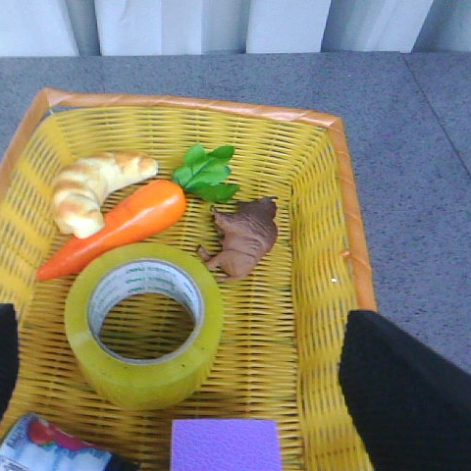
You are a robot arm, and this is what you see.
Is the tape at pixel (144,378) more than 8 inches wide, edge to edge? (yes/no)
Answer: no
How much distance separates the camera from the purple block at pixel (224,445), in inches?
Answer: about 10.8 inches
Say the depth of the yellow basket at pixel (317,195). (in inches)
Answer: about 16.7 inches
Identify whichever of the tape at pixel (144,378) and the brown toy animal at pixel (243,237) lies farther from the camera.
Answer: the brown toy animal
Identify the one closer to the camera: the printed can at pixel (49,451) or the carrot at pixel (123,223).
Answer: the printed can
